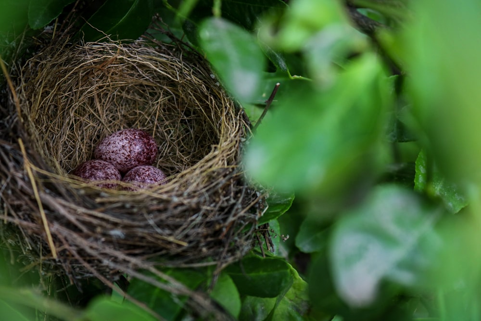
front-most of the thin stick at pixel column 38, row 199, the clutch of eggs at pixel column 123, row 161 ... the thin stick
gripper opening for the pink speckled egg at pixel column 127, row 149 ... 15 mm
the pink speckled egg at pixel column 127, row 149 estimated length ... 23 mm
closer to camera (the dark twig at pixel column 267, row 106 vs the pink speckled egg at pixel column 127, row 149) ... the dark twig
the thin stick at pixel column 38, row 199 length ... 33 mm
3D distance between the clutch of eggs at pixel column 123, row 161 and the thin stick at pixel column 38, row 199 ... 71 mm
